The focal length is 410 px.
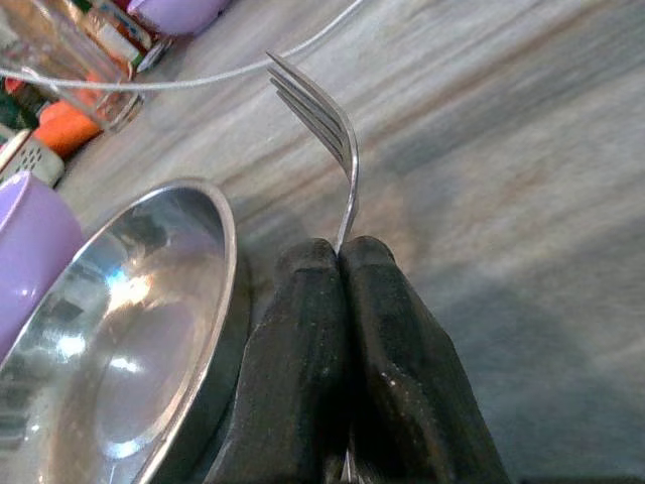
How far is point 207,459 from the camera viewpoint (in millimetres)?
119

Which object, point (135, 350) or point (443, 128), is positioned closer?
point (443, 128)

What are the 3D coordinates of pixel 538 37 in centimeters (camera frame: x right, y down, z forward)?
(6.9, -6.4, 13.0)

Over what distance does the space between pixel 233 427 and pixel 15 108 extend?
0.715 metres

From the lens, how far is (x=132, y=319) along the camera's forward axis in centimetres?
21.1

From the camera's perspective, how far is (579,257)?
8.7cm

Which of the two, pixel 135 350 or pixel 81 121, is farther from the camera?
pixel 81 121

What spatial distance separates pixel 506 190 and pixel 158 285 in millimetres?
171

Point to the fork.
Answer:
(328, 125)

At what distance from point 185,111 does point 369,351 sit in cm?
31.0

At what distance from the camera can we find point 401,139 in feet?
0.470

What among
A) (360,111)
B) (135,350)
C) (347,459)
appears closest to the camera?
(347,459)

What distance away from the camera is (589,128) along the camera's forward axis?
0.102 metres

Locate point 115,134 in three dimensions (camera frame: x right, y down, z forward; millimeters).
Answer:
(-218, -107, 427)

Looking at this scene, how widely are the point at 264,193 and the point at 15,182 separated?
0.181m

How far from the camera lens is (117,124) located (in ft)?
1.410

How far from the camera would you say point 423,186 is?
126 mm

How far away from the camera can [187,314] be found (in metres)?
0.186
